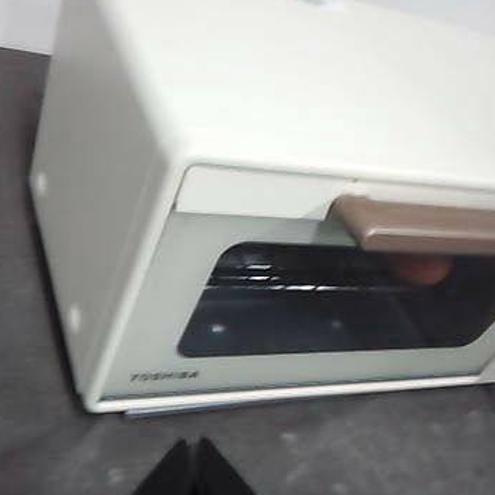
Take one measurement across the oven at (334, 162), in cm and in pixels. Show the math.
Actual span: about 25.4 cm
Endpoints: (334, 2), (334, 395)
Apparent span = 395 - 2 = 393 px
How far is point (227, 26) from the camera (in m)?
0.333
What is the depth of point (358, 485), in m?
0.419
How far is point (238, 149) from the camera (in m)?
0.250
